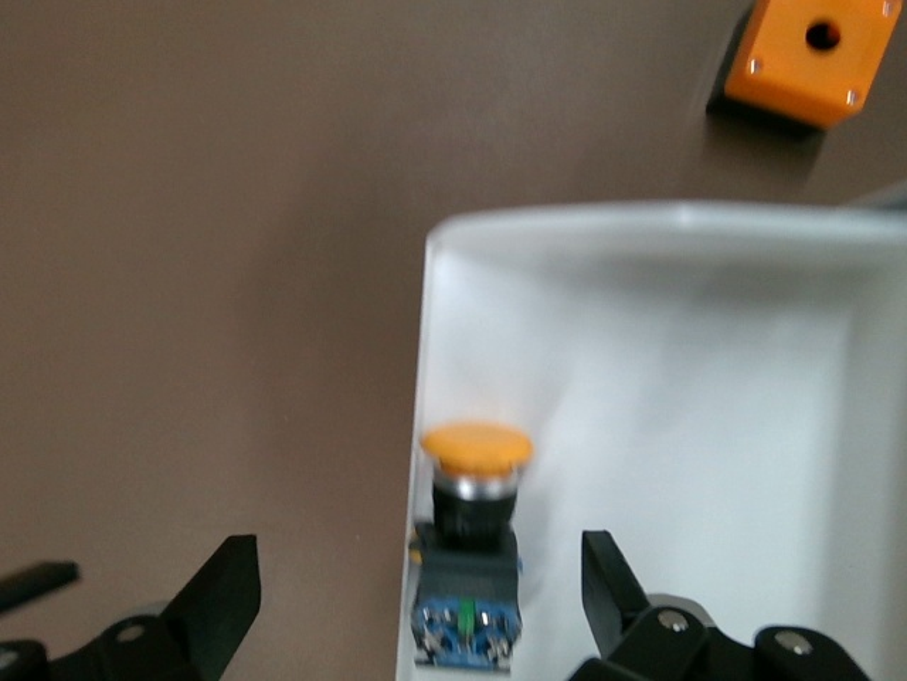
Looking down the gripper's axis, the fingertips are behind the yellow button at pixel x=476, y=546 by 2.6 in.
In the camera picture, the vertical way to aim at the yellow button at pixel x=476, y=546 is down.
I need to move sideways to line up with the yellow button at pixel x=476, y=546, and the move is 0.8 in right.
